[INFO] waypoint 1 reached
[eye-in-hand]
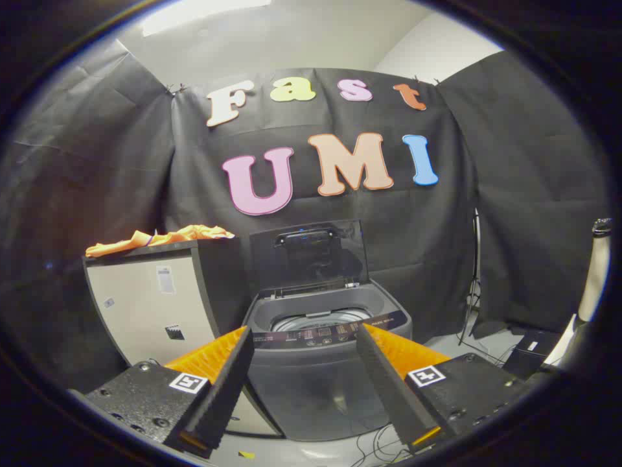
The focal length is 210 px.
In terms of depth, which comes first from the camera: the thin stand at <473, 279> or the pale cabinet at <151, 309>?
pale cabinet
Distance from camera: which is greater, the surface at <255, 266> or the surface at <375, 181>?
surface at <375, 181>
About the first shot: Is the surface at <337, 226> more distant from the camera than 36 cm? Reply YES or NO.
YES
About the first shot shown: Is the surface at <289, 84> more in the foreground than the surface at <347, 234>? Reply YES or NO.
NO
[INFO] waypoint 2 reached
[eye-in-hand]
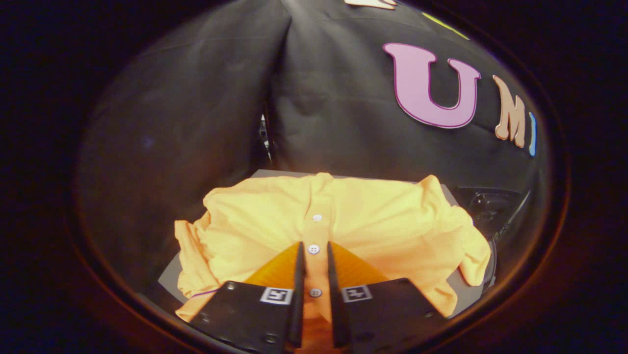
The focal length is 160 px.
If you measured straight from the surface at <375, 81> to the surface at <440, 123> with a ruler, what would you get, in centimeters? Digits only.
24.0
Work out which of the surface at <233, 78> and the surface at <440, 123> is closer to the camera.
surface at <233, 78>
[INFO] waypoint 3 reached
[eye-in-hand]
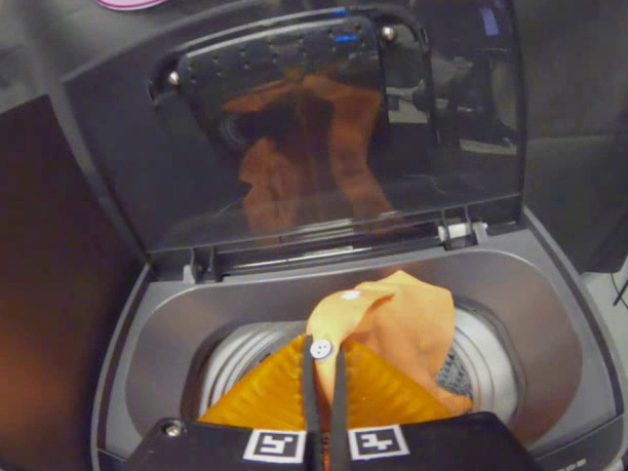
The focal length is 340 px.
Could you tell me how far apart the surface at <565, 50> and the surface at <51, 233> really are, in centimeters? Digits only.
64.9
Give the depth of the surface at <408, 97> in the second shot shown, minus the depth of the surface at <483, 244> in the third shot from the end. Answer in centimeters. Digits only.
-52.8
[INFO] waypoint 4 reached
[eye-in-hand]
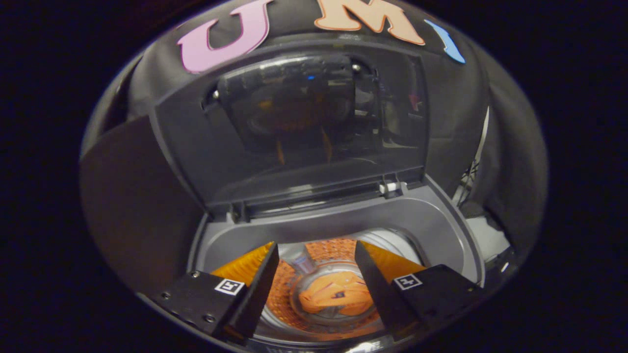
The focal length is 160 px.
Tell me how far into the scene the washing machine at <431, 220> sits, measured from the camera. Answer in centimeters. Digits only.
16.0
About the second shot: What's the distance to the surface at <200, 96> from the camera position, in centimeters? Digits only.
18.9
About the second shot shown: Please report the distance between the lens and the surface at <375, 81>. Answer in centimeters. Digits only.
33.3
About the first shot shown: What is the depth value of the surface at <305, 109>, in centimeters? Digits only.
82.9
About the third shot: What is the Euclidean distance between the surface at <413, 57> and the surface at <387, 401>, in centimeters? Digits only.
21.6
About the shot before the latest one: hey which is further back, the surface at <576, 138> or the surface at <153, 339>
surface at <576, 138>
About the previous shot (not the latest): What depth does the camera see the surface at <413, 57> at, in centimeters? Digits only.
18.2
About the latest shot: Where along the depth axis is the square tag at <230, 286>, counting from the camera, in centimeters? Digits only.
5.8
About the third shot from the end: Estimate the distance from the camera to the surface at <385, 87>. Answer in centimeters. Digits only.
33.4
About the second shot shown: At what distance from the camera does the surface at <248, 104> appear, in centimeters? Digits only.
30.2
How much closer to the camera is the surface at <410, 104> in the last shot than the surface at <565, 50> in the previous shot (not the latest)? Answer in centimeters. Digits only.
15.3
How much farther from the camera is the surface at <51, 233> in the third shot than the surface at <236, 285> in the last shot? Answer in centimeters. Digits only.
14.4
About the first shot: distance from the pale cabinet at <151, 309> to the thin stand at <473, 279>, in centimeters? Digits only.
140.5
